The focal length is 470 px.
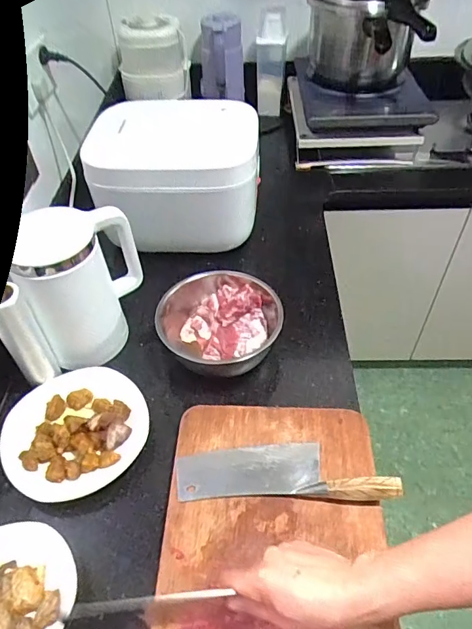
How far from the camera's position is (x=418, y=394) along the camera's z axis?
1.579 metres

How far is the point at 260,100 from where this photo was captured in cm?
130.1

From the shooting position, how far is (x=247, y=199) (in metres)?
0.848

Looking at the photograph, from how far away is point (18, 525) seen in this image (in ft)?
1.882

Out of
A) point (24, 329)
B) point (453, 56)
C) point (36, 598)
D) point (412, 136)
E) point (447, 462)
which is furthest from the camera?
point (447, 462)

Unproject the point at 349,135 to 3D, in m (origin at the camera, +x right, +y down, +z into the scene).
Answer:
(0.262, -0.411, 1.072)

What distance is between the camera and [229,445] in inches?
25.32

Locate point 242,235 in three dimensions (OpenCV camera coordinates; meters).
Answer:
(0.012, -0.156, 0.922)

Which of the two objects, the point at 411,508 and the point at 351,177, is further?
the point at 411,508

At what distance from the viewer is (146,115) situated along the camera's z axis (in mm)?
871

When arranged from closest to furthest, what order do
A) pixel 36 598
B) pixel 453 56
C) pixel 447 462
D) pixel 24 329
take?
pixel 36 598 < pixel 24 329 < pixel 453 56 < pixel 447 462

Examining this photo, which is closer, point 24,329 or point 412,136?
point 24,329

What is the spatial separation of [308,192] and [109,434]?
743mm

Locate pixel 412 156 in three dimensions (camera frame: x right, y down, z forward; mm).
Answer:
(426, -383, 1128)

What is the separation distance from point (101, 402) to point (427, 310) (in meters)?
1.118

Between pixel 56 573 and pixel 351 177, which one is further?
pixel 351 177

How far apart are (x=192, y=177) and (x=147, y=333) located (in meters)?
0.276

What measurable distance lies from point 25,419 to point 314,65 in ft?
3.237

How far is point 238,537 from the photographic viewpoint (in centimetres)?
56.3

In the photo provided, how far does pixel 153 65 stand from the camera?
3.875ft

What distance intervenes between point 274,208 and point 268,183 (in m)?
0.065

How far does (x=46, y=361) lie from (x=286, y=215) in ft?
2.047

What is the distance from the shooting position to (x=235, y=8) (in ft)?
3.896
